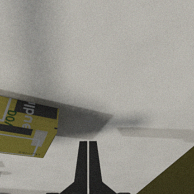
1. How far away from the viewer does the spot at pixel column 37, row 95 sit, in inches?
4.5
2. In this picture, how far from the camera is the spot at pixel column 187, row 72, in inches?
4.3
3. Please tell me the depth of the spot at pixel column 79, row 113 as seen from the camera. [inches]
5.2
